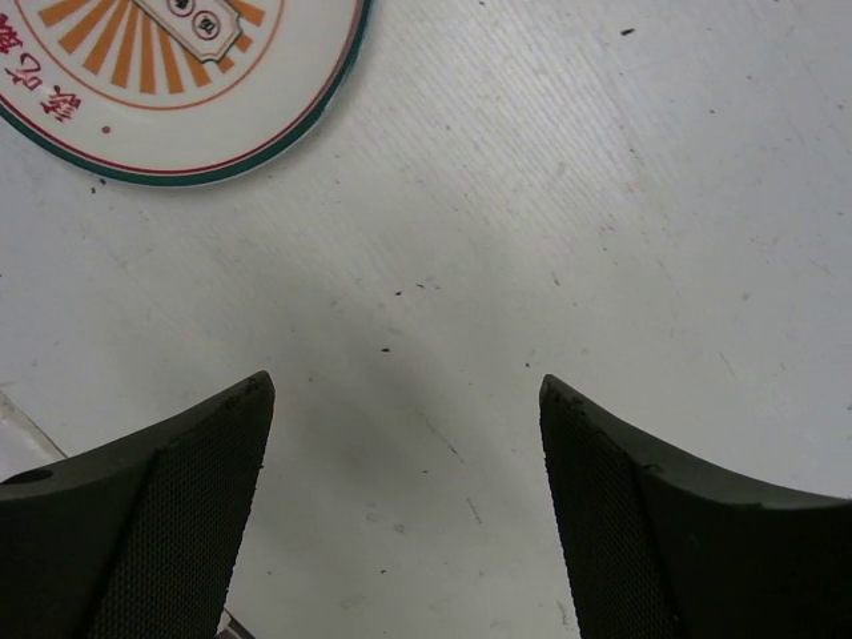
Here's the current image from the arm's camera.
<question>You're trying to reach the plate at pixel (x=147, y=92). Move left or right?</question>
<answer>left</answer>
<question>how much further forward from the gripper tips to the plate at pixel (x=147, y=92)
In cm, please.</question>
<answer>~13.2 cm</answer>
